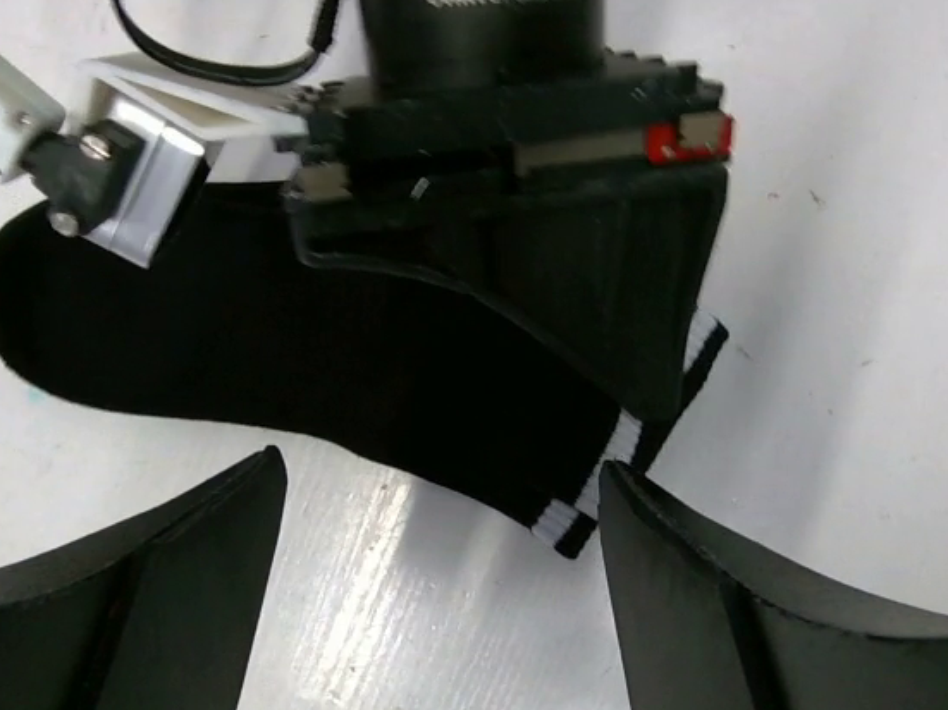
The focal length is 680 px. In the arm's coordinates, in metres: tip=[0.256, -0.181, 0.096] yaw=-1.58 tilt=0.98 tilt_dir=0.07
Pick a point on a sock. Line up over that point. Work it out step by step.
Sock: pixel (394, 370)
Spot straight below the gripper: (481, 468)
Error right in the picture ~ -0.031 m
Error up in the picture ~ 0.034 m
Picture right, in the arm's axes = (cos(yaw), sin(yaw)) = (cos(-1.58), sin(-1.58)) = (-0.009, -1.000)
Picture up, in the arm's axes = (-sin(yaw), cos(yaw)) = (1.000, -0.009)
Move = error right * picture right + error up * picture up = -0.031 * (-0.009, -1.000) + 0.034 * (1.000, -0.009) = (0.034, 0.031) m
Goal = tip + move = (0.256, -0.181) + (0.034, 0.031) = (0.290, -0.150) m
Distance to move = sqrt(0.034**2 + 0.031**2) = 0.046 m
Lined up already (within 0.02 m)? 0.046 >= 0.02, so no
